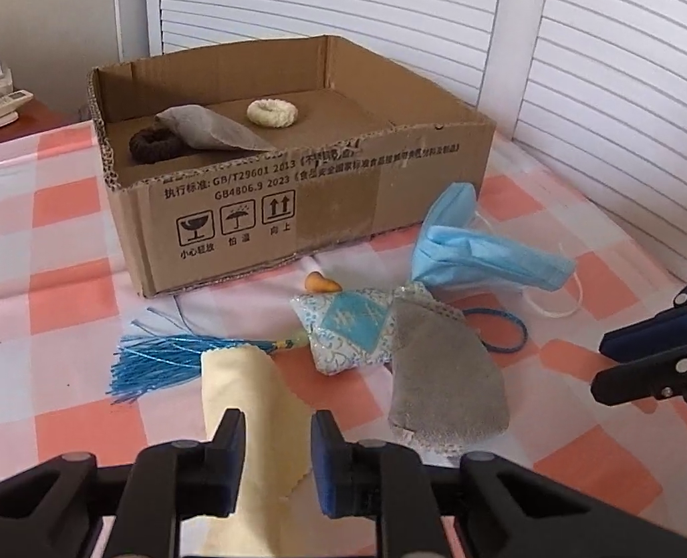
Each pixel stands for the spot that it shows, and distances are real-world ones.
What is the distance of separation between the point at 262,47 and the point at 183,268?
286mm

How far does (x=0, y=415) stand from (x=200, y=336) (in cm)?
11.5

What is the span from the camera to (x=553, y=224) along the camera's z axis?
37.0cm

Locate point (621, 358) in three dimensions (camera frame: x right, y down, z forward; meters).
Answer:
(0.137, 0.036, 0.215)

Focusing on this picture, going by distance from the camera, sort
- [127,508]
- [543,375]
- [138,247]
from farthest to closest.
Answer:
[543,375]
[138,247]
[127,508]

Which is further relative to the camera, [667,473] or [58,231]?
[58,231]

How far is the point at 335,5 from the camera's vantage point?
24.65 inches

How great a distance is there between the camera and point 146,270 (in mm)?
252

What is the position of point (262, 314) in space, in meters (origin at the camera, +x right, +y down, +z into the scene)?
(-0.045, 0.020, 0.272)

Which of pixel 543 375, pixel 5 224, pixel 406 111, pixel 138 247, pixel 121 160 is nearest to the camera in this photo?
pixel 138 247

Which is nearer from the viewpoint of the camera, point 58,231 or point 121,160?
point 58,231

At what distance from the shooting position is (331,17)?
640 millimetres

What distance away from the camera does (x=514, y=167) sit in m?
0.44

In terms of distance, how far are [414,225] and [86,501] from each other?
29.6 cm

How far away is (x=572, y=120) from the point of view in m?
0.47

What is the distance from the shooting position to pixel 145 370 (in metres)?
0.23

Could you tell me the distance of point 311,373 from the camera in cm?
24.4

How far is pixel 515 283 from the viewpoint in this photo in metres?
0.30

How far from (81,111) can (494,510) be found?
109.6 cm

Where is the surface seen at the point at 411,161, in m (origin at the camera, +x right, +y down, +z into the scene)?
(0.043, -0.072, 0.300)

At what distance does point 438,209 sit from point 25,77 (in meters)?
0.89

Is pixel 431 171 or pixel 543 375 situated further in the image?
pixel 431 171

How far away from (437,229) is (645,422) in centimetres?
16.3
